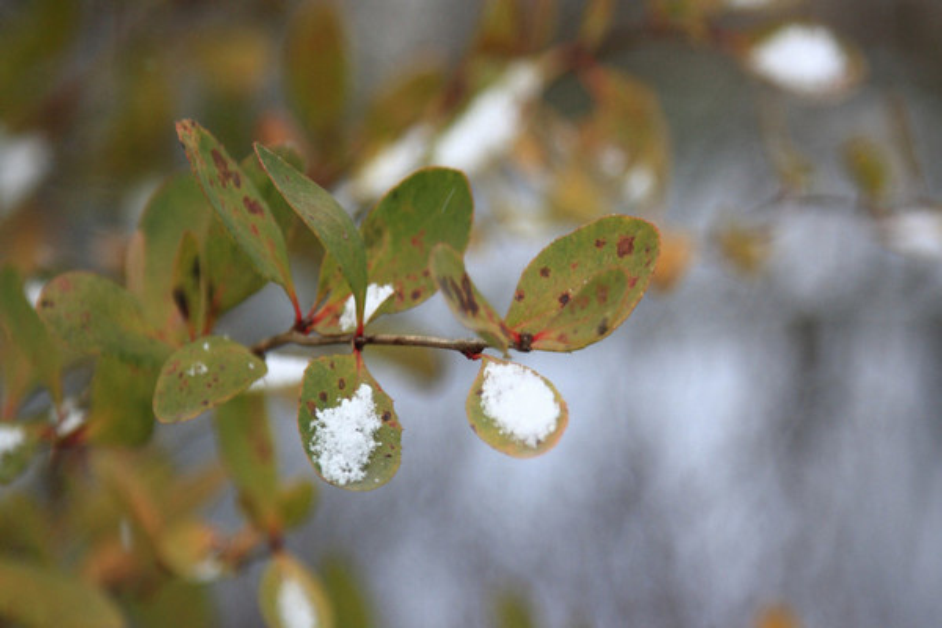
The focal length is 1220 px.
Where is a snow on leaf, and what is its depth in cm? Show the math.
Location: (515, 408)
Edge pixels: (478, 377), (556, 441)
Span in pixels = √((556 - 478)² + (441 - 377)²) = 101 px
Physical span ≈ 1.6 cm
Depth = focal length × physical span / span in pixels = 1220 × 1.6 / 101 = 19.3 cm
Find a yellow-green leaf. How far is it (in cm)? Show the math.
Location: (583, 284)
Edge pixels: (515, 339), (653, 226)
Span in pixels = √((653 - 515)² + (339 - 226)²) = 178 px
Physical span ≈ 2.8 cm
Depth = focal length × physical span / span in pixels = 1220 × 2.8 / 178 = 19.2 cm
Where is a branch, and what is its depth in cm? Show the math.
Location: (361, 343)
Edge pixels: (258, 343), (487, 346)
Span in pixels = √((487 - 258)² + (346 - 343)²) = 229 px
Physical span ≈ 3.5 cm
Depth = focal length × physical span / span in pixels = 1220 × 3.5 / 229 = 18.6 cm
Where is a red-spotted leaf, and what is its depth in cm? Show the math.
Location: (237, 204)
Edge pixels: (184, 120), (295, 306)
Span in pixels = √((295 - 184)² + (306 - 120)²) = 217 px
Physical span ≈ 3.5 cm
Depth = focal length × physical span / span in pixels = 1220 × 3.5 / 217 = 19.7 cm
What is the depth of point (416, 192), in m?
0.207
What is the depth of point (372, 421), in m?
0.192
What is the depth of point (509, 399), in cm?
18.8
